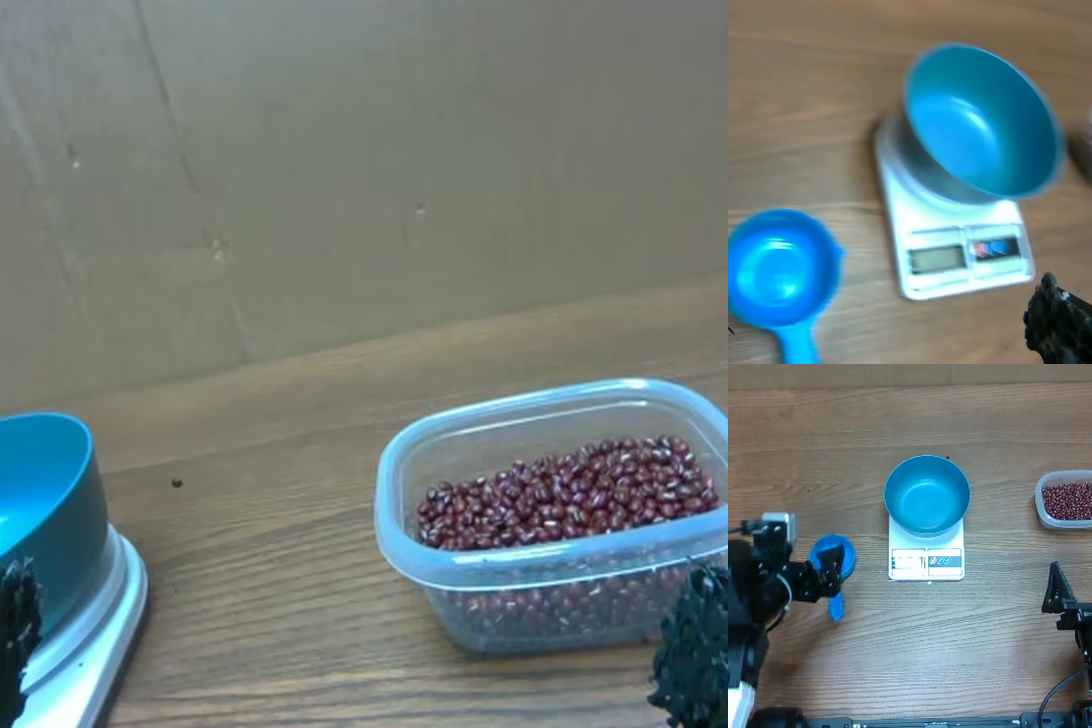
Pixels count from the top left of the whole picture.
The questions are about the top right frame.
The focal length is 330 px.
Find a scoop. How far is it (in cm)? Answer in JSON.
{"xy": [775, 273], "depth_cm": 27.5}
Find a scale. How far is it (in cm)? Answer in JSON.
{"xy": [962, 252], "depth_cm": 33.1}
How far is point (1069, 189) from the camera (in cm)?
45.2
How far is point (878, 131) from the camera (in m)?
0.365
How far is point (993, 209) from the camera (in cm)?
36.2
